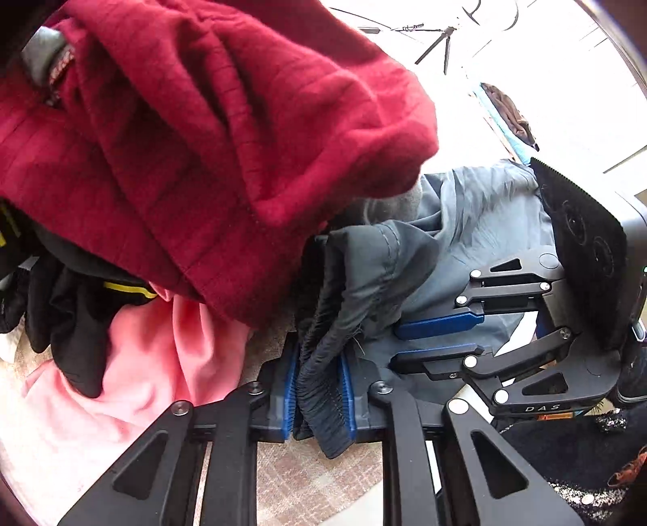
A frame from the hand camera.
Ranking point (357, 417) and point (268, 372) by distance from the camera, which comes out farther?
Point (268, 372)

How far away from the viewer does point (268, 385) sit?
7.6 centimeters

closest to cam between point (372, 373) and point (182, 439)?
Point (182, 439)

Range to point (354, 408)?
6.7 centimeters

